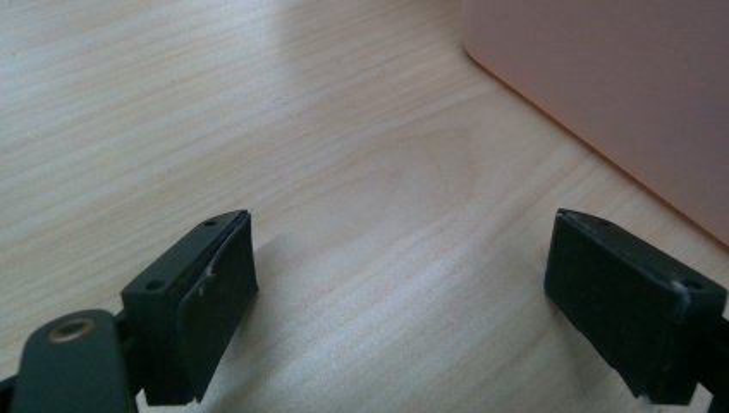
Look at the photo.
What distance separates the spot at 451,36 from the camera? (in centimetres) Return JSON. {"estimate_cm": 15}
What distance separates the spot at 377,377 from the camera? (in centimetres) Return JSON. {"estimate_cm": 9}
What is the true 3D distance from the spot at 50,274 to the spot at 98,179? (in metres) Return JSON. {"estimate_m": 0.03}
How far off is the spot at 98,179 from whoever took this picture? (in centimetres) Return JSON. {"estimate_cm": 12}
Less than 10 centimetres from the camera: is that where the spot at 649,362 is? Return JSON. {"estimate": true}
